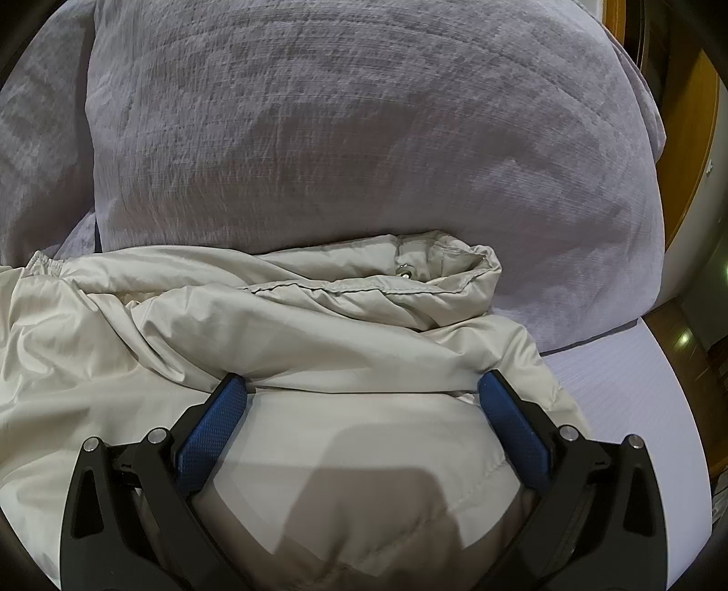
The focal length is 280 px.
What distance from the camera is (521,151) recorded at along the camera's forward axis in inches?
3.51

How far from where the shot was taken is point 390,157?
0.299ft

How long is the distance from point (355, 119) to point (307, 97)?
0.018 meters

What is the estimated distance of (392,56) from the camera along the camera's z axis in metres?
0.066

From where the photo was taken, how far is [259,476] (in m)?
0.073

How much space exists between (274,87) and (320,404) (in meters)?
0.114

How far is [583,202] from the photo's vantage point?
107 millimetres

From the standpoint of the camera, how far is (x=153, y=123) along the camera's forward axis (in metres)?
0.071

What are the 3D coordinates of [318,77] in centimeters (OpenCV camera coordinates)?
(-1.4, -7.1, 7.0)

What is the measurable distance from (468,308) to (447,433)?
50 millimetres

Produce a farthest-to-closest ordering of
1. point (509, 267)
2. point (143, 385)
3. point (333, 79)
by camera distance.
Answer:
point (509, 267), point (143, 385), point (333, 79)

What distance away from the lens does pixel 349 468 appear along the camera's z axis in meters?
0.079

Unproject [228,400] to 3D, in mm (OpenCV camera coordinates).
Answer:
(-48, 38, 88)

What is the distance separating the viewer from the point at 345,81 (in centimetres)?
7.1

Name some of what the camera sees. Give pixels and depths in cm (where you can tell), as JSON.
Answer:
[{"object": "metal snap", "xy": [404, 272], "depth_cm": 11.7}, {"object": "jacket", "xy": [273, 328]}]

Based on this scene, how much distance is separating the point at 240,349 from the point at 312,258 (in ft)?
0.155

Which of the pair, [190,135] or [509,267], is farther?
[509,267]
